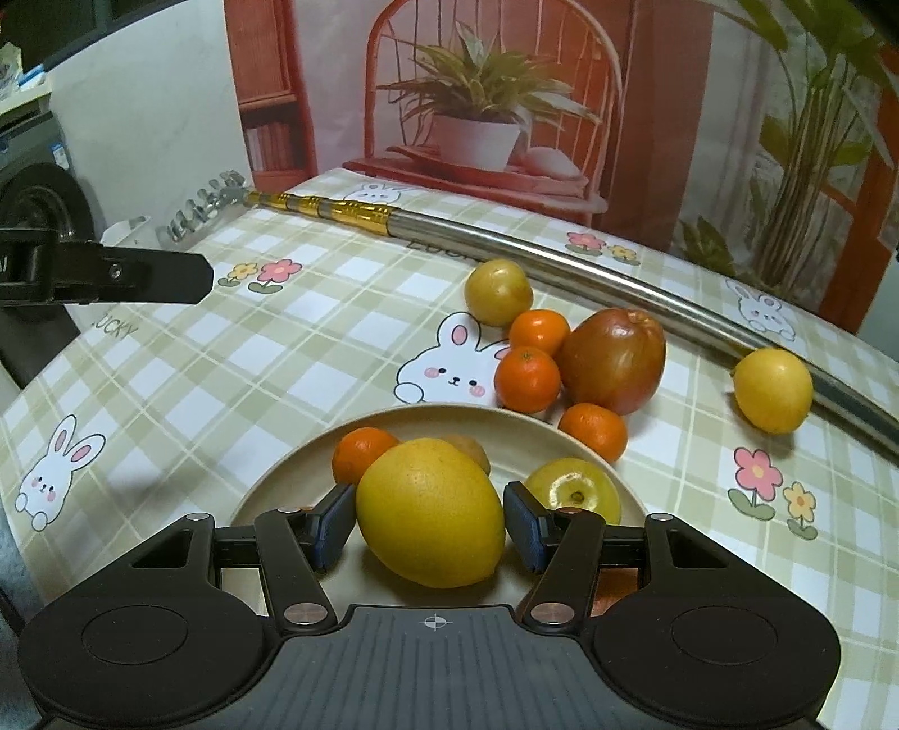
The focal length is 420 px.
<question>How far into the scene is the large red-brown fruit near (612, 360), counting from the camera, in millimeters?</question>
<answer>214 mm from the camera.</answer>
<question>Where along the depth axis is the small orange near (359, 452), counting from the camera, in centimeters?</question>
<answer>Roughly 16.2 cm.</answer>
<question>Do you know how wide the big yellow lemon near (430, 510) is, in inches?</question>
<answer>Around 1.8 in, I'd say.</answer>
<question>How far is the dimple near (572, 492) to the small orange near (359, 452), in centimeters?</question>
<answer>Best guess: 8.7 cm.</answer>
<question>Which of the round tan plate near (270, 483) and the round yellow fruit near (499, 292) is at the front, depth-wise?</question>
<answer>The nearer one is the round tan plate.</answer>
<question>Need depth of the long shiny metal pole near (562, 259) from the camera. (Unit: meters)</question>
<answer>0.319 m.</answer>
